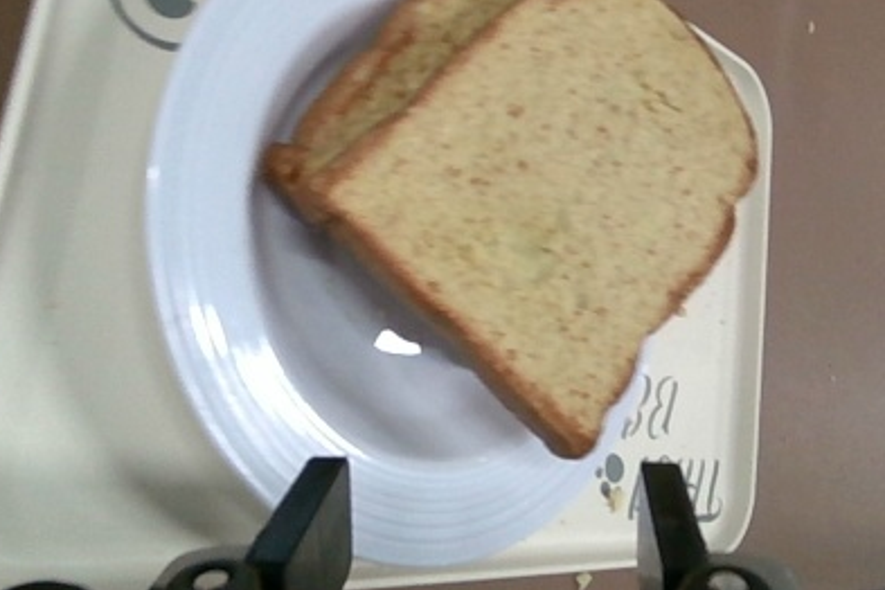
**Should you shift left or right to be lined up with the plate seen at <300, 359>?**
Left, as far as I can tell.

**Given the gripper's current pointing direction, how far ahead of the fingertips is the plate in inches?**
Looks like 4.1 inches.

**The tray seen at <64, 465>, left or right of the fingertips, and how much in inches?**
Just about 4.6 inches to the left.

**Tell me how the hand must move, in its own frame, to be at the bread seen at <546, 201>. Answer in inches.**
You'd move 0.4 inches to the right, 2.1 inches up and 4.5 inches forward.

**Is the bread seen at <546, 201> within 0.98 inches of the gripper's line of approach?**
no

